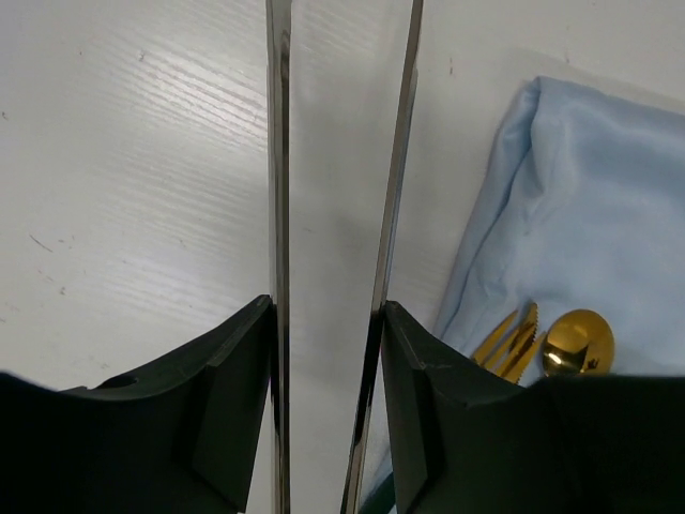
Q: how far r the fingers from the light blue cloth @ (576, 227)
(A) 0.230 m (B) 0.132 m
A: (B) 0.132 m
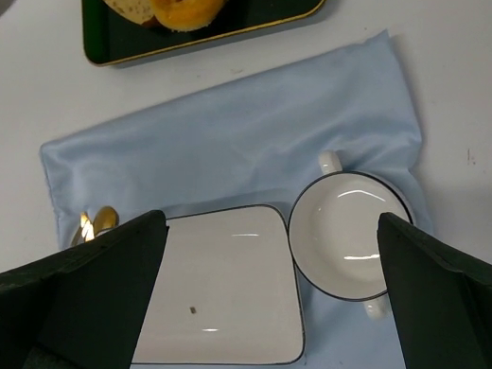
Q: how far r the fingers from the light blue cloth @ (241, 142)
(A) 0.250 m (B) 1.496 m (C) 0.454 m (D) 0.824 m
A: (A) 0.250 m
